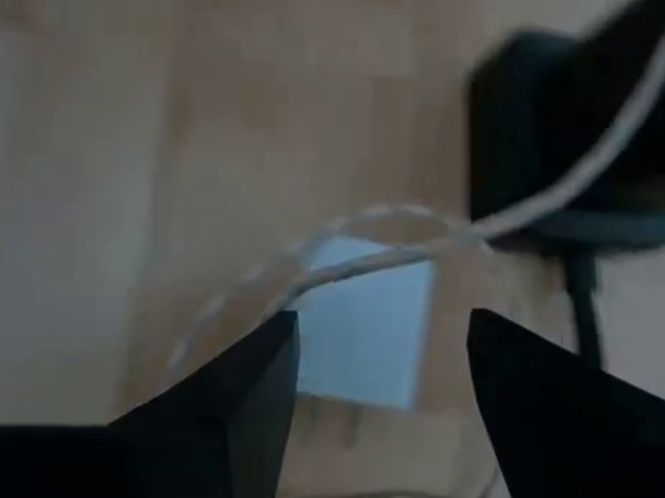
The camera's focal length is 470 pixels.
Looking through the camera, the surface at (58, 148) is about 0.141 m away.
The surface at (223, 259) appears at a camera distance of 0.146 m.
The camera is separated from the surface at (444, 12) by 0.184 m.
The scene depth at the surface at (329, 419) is 0.144 m.
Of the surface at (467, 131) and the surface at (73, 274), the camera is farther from the surface at (467, 131).
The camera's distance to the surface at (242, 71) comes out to 0.159 m.
